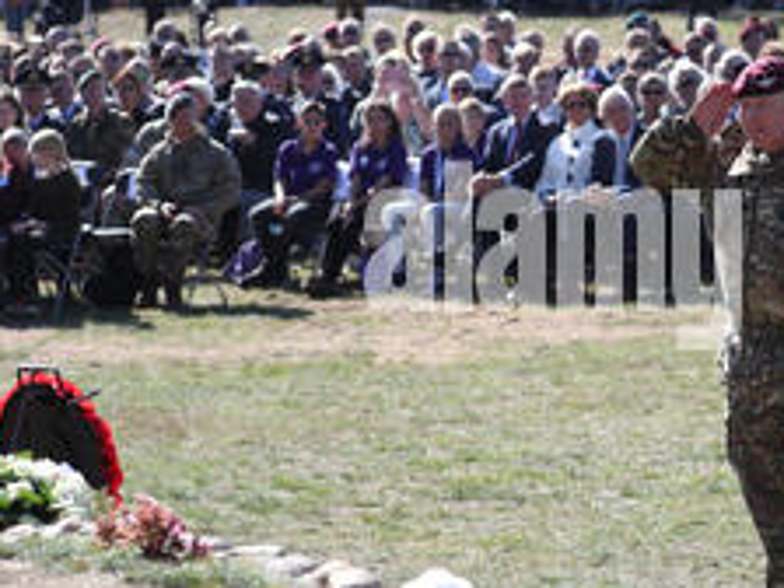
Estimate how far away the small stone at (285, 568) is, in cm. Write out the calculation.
Opposite edges: (262, 562), (312, 568)
Real size ≈ 16.9 cm
Size in the image = √((312 - 262)² + (568 - 562)²) = 50 px
Focal length ≈ 2760 px
Depth = focal length × real size / size in the image = 2760 × 16.9 / 50 = 932.9 cm
